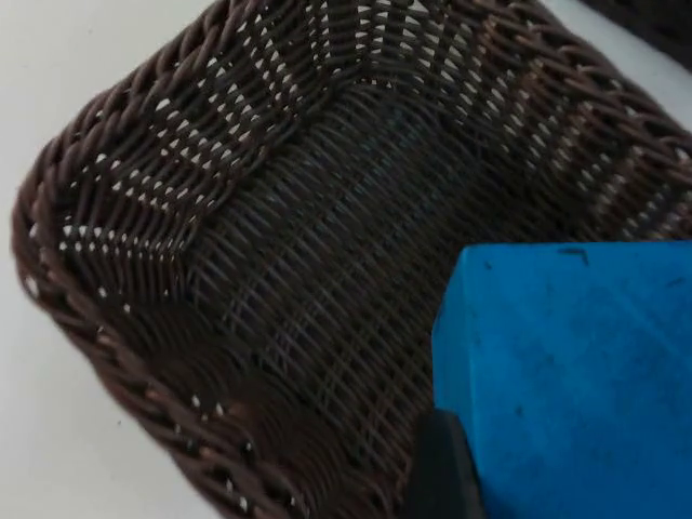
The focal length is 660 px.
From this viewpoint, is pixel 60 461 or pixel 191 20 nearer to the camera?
pixel 60 461

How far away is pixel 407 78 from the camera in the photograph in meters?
0.275

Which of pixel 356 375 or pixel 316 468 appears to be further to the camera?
pixel 356 375

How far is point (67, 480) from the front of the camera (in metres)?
0.253

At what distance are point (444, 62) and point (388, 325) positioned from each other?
10.7cm

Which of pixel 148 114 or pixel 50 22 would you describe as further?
pixel 50 22

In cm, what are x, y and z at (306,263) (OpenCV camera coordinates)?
(-1.5, -0.6, 25.9)

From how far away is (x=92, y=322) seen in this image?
0.205m

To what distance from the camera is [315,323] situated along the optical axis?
0.829 feet

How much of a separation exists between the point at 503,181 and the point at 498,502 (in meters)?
0.191

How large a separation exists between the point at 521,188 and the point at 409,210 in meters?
0.046

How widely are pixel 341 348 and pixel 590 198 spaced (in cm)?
11.0

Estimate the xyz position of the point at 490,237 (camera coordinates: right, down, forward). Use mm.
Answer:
(58, -16, 262)

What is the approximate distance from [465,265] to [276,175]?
171 millimetres

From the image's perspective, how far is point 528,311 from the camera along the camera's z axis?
0.345 feet

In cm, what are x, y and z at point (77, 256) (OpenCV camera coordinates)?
(-8.7, -0.7, 21.8)

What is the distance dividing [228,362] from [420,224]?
0.092 m

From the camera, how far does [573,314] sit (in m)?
0.105

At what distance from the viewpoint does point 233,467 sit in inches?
7.66

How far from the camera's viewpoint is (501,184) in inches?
10.56

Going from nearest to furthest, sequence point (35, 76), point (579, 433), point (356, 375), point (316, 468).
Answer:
point (579, 433)
point (316, 468)
point (356, 375)
point (35, 76)

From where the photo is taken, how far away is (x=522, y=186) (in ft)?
0.871

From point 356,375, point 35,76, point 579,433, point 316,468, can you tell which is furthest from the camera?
point 35,76
